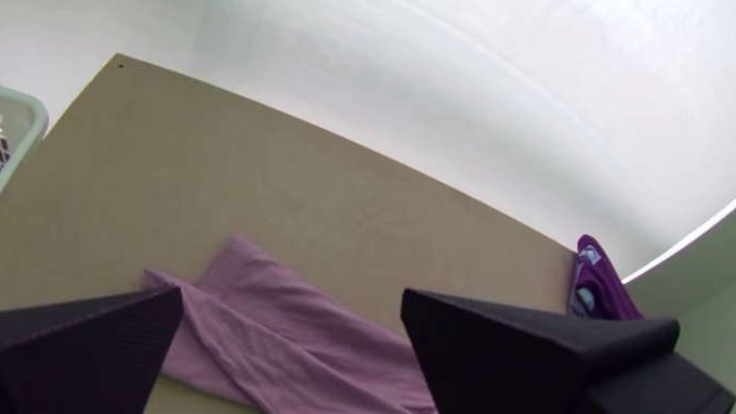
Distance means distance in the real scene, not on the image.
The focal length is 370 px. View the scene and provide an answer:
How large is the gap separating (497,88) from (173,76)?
47.4 centimetres

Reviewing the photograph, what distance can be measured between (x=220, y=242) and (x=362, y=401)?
222 mm

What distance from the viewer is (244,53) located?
0.473 meters

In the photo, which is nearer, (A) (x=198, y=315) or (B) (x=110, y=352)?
(B) (x=110, y=352)

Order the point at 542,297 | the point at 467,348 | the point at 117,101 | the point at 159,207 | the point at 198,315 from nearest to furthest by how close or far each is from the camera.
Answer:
the point at 467,348 < the point at 198,315 < the point at 159,207 < the point at 117,101 < the point at 542,297

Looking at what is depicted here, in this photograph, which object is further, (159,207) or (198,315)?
(159,207)

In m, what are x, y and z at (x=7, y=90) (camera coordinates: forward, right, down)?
(0.308, -0.478, -0.164)

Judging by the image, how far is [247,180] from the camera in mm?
431

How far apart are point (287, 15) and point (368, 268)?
1.108 ft

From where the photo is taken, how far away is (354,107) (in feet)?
1.813

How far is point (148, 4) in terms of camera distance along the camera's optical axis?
39.5 cm

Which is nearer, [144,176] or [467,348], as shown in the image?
[467,348]

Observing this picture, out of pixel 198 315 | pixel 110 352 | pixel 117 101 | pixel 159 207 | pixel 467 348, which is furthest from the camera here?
pixel 117 101

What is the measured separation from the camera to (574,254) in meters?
0.755

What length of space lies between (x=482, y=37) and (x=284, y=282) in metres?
0.400

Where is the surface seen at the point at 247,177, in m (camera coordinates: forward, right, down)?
(0.433, -0.145, -0.036)

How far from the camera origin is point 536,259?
0.656 metres

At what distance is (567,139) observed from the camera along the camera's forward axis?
0.582 m

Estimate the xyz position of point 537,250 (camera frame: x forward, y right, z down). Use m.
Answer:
(0.674, 0.335, 0.083)

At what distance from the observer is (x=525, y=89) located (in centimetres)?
51.5

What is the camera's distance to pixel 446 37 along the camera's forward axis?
0.457 m

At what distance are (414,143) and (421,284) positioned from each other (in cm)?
23.8

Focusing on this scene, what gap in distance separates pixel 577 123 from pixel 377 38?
367 mm
